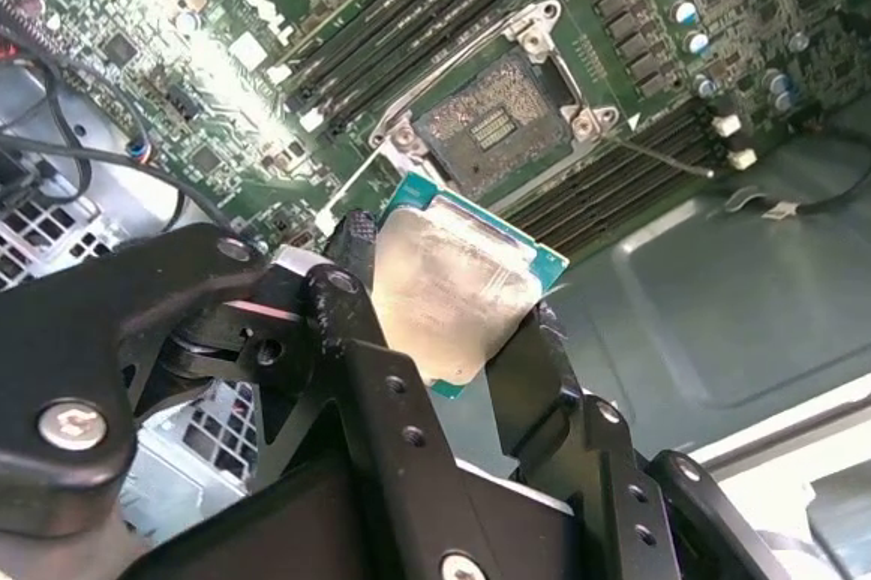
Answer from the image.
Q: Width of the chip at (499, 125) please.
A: About 5.7 cm.
